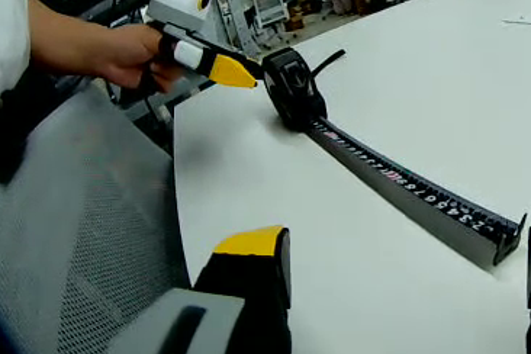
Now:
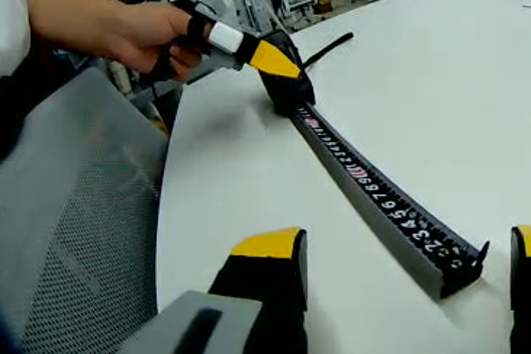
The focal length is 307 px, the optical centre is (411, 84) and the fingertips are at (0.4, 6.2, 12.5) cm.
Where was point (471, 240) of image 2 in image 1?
[509, 217]
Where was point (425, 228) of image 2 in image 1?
[468, 213]
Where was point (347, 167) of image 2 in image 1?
[381, 172]
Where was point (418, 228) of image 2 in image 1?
[461, 214]
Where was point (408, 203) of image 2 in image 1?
[447, 195]
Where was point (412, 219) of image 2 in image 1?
[454, 208]
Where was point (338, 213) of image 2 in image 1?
[379, 212]
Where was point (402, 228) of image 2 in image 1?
[448, 215]
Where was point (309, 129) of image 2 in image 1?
[331, 141]
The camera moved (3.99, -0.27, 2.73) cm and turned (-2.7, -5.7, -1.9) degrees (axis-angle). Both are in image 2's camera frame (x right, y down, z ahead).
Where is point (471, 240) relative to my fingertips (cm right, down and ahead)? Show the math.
In image 1: (509, 217)
Lens distortion: too large to triangulate
Depth ≈ 14.0 cm
Right of the camera ≈ 3.0 cm
Down from the camera ≈ 8.0 cm
From the fingertips = (right, down, depth) − fingertips = (3.0, 8.0, 14.0) − (0.4, 6.2, 12.5) = (2.6, 1.8, 1.5) cm
Between the fingers? maybe
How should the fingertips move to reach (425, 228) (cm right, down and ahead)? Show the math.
In image 1: (468, 213)
Lens distortion: significant, but it mostly cancels in the depth
Without the rotation = (468, 213) rotated by (2.7, 5.7, 1.9) degrees = (495, 201)
Shift in x = 495 − 425 = 70 px
Pixels from centre = 495 − 411 = 84 px
Depth = (focal length × move right − pixels from centre × move ahead) ÷ shift = (307 × 3.99 − 84 × 2.73) ÷ 70 = (1224.93 − 229.32) ÷ 70 = 995.61 ÷ 70 = 14.2 cm
Right of the camera ≈ 0.7 cm
Down from the camera ≈ 7.2 cm
From the fingertips = (right, down, depth) − fingertips = (0.7, 7.2, 14.2) − (0.4, 6.2, 12.5) = (0.3, 1.0, 1.7) cm
Between the fingers? no
